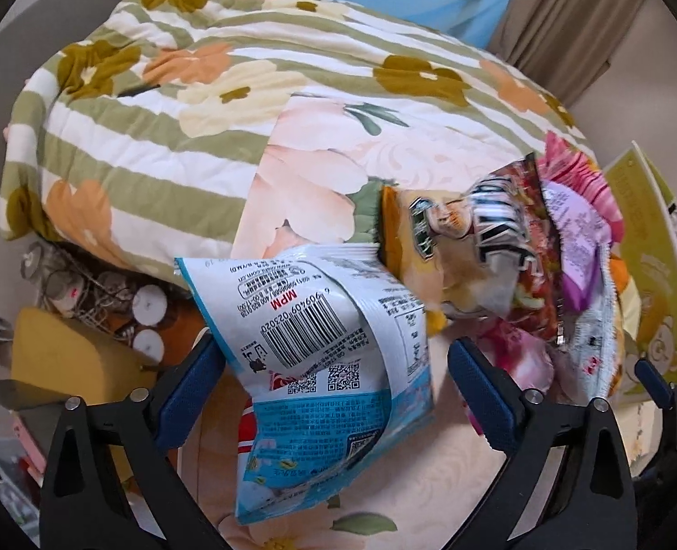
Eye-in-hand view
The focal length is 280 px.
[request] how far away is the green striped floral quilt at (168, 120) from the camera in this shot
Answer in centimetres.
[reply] About 40.6 cm
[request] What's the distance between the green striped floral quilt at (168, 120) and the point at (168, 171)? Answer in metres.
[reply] About 0.133 m
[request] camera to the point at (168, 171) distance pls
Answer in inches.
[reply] About 15.2 in
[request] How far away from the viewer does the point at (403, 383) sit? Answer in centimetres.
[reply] About 9.2 cm
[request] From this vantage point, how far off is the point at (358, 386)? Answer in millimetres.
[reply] About 91 mm
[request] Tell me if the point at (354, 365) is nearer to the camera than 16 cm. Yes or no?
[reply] Yes
